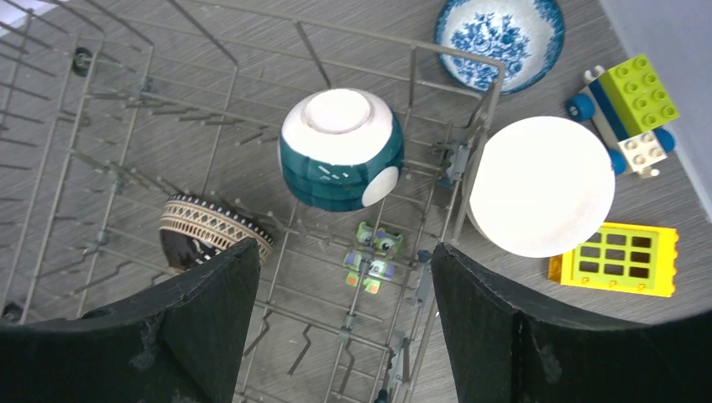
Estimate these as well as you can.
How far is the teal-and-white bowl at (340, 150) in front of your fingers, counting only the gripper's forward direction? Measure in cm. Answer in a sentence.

Depth-wise, along the approach, the teal-and-white bowl at (340, 150) lies in front of the fingers by 12.7 centimeters.

